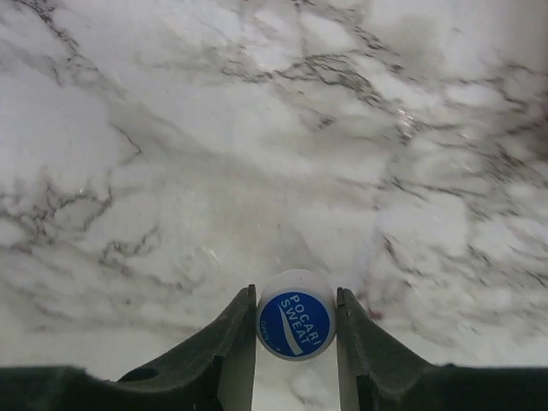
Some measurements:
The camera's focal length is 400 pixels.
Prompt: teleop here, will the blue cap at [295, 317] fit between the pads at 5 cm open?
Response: yes

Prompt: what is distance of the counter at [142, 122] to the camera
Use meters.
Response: 0.174

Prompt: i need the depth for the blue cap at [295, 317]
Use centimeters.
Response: 13.2

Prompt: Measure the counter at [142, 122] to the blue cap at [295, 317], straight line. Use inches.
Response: 4.4

